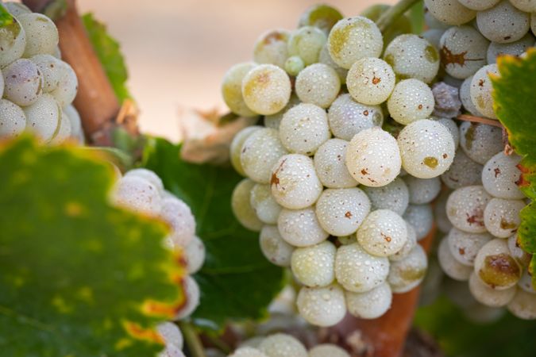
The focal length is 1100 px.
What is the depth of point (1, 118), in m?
0.268
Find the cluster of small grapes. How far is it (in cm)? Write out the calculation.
Position in the image: (332, 169)
Endpoints: (329, 7), (353, 314)
Span in pixels = √((353 - 329)² + (314 - 7)²) = 308 px
Physical span ≈ 8.2 cm
Distance = focal length · physical span / span in pixels = 1100 · 8.2 / 308 = 29.3 cm
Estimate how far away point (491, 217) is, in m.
0.286
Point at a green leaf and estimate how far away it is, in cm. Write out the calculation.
Position in the image: (221, 239)
Endpoints: (161, 139), (253, 318)
Span in pixels = √((253 - 161)² + (318 - 139)²) = 201 px
Physical span ≈ 6.5 cm
Distance = focal length · physical span / span in pixels = 1100 · 6.5 / 201 = 35.6 cm
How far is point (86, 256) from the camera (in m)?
0.230
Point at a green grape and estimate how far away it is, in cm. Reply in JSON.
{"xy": [306, 44], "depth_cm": 30.3}
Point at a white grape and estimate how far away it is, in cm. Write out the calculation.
Position in the image: (373, 157)
Endpoints: (368, 128), (379, 186)
Span in pixels = √((379 - 368)² + (186 - 128)²) = 59 px
Physical span ≈ 1.5 cm
Distance = focal length · physical span / span in pixels = 1100 · 1.5 / 59 = 28.0 cm
